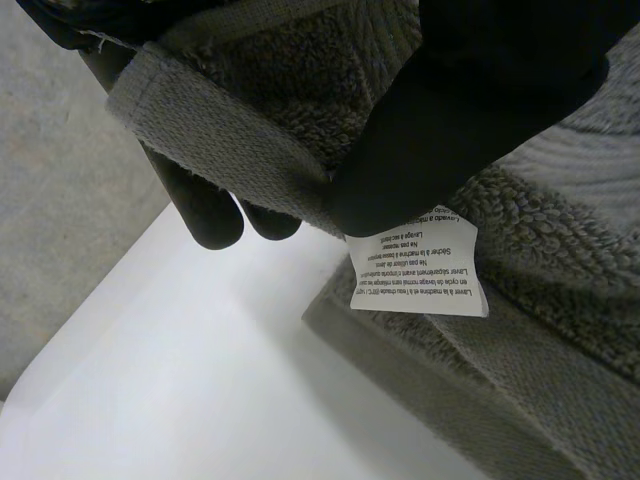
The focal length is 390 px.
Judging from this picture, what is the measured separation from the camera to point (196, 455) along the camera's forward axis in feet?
0.58

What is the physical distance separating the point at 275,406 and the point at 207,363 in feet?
0.23

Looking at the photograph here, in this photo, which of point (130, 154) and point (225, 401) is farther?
point (130, 154)

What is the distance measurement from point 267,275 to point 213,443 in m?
0.10

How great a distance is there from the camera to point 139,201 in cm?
51.5

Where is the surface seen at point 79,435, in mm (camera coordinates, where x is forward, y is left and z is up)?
(269, 167, -133)

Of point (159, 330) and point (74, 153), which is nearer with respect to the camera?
point (159, 330)

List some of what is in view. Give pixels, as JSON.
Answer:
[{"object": "white care label", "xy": [417, 272]}]

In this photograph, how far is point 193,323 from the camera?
260 mm

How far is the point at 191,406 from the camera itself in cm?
20.4

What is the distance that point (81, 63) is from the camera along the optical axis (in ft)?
1.47

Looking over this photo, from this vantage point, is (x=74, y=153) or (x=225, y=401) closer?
(x=225, y=401)

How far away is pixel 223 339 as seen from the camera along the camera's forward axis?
224 millimetres

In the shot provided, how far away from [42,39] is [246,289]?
40.6 centimetres

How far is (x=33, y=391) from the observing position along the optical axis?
1.338ft

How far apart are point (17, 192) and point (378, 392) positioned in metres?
0.49

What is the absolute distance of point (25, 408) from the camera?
15.36 inches

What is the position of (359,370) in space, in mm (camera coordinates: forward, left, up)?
(149, -15, -48)
